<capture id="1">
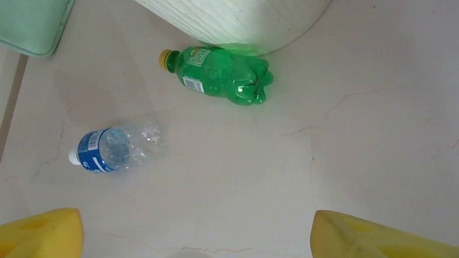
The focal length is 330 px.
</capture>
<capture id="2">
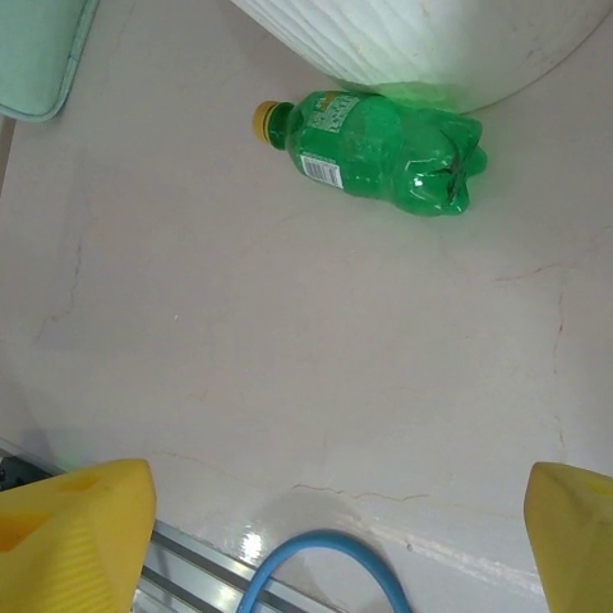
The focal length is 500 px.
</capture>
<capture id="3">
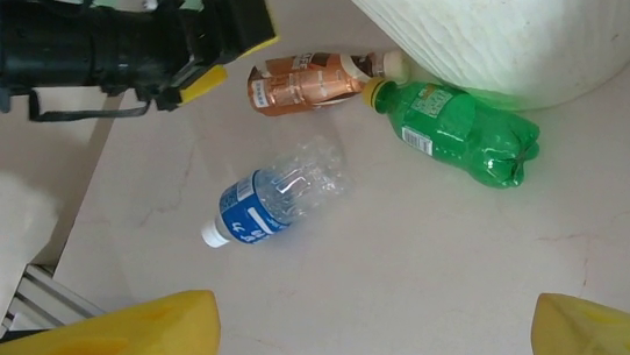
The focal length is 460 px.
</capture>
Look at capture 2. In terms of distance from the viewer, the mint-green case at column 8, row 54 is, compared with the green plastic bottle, farther.
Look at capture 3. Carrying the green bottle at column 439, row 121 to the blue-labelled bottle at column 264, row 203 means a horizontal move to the left in the frame.
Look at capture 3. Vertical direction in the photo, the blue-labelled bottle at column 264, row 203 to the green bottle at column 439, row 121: up.
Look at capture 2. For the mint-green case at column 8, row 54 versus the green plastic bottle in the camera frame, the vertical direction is up.
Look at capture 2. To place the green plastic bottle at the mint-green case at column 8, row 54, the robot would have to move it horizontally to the left in the image.
